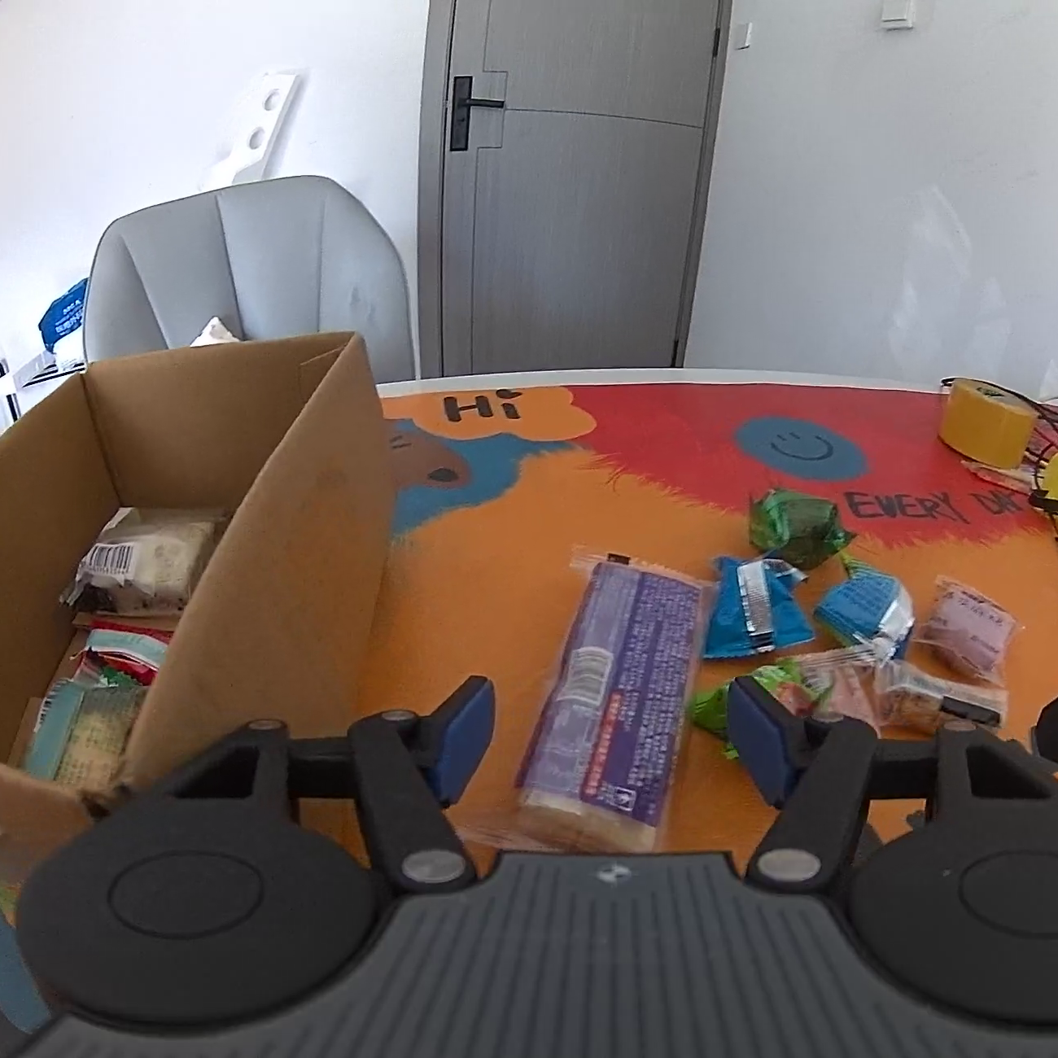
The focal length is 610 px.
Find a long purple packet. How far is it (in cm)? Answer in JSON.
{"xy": [604, 747], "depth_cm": 16.6}
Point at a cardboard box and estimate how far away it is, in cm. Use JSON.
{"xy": [287, 556], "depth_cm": 13.5}
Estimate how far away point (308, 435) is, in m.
0.152
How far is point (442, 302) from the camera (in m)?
1.663
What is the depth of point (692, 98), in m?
1.445
